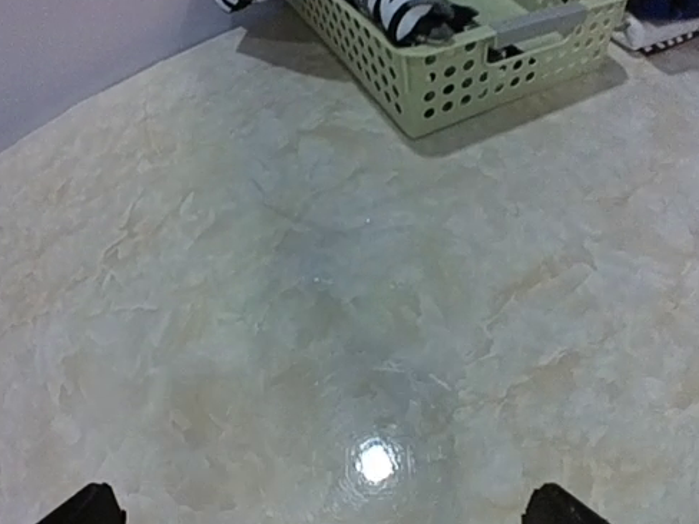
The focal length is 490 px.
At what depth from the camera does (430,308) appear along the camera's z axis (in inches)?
10.49

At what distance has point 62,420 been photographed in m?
0.26

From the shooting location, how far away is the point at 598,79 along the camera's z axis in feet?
1.15

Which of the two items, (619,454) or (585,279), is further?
(585,279)

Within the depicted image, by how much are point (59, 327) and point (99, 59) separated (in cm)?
29.9

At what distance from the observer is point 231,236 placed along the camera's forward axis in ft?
1.02

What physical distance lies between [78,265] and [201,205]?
0.339 ft

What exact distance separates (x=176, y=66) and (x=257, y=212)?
22.2cm

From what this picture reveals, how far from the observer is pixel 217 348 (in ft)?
0.88

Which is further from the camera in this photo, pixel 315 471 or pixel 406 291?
pixel 406 291

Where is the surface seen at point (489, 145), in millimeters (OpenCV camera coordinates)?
(98, -81, 324)

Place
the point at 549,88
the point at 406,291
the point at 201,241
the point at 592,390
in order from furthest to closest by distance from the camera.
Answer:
the point at 549,88, the point at 201,241, the point at 406,291, the point at 592,390

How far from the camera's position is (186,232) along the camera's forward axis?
31.8cm

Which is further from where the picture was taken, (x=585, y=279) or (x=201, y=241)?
(x=201, y=241)

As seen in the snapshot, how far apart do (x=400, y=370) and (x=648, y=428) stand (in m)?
0.14

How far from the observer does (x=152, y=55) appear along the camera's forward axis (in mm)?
457

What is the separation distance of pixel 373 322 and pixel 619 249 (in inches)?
6.24

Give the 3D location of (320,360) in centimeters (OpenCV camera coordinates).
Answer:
(-1.6, 5.3, 25.9)

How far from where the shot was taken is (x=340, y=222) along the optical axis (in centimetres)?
30.5

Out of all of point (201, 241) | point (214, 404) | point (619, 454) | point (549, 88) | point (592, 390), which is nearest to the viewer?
point (619, 454)

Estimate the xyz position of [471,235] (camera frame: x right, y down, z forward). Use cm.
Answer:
(7.4, -1.6, 28.8)

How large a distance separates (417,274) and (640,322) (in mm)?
135

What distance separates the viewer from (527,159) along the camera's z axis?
314mm
